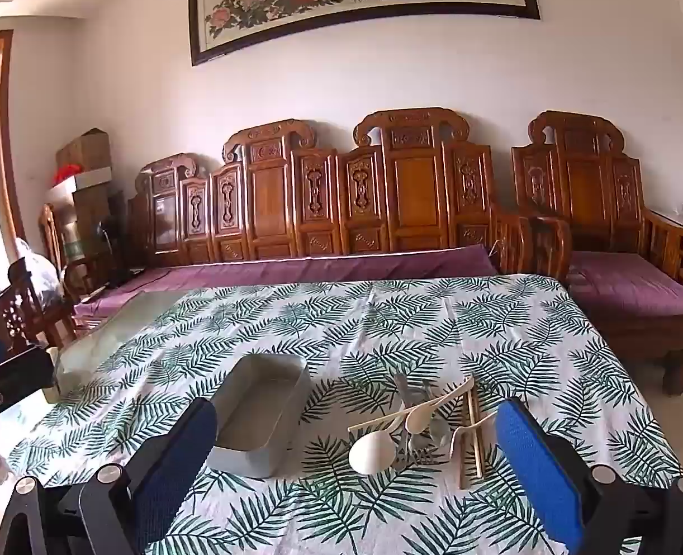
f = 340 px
The distance between the lens and the surface at (321, 532) is 29 cm.
Looking through the camera, the surface at (273, 283) is about 136 cm away.
The distance from the camera to the surface at (150, 113) comes out to 174 cm.
Going straight from the surface at (321, 532) to the surface at (113, 384) covers 56 cm.
The surface at (433, 419) lies at a distance from the surface at (613, 192) of about 152 cm.
In the real scene, the surface at (150, 113) and the surface at (95, 96) are separated by 69 cm, point to point.
The image puts the surface at (113, 384) at a depth of 60 cm.
